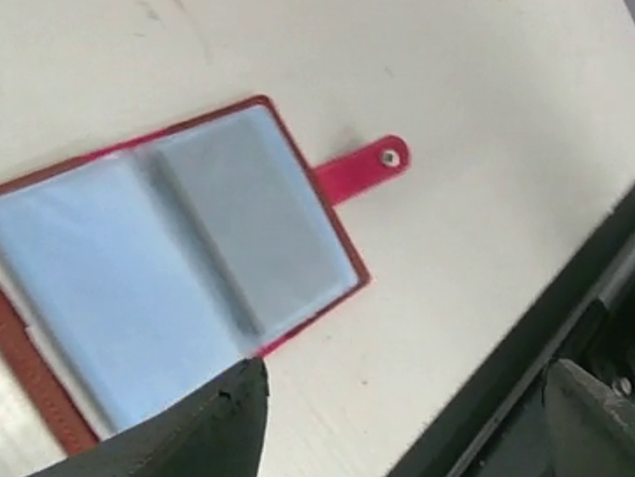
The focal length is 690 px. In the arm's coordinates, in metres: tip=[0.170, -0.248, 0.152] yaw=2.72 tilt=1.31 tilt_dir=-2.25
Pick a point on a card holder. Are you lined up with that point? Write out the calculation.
Card holder: pixel (160, 257)
Spot straight below the gripper: (134, 433)
Offset right in the image ≈ 0.000 m
Offset up in the image ≈ 0.067 m
Image right, in the arm's axes = (cos(yaw), sin(yaw)) = (cos(2.72), sin(2.72)) = (-0.912, 0.409)
Image up, in the arm's axes = (-sin(yaw), cos(yaw)) = (-0.409, -0.912)
Move = offset right * image right + offset up * image up = 0.000 * (-0.912, 0.409) + 0.067 * (-0.409, -0.912) = (-0.027, -0.061) m
New position = tip + move = (0.170, -0.248) + (-0.027, -0.061) = (0.143, -0.309) m
Length of the move = sqrt((-0.027)^2 + (-0.061)^2) = 0.067 m
Lined up (within 0.02 m)? 0.067 >= 0.02, so no
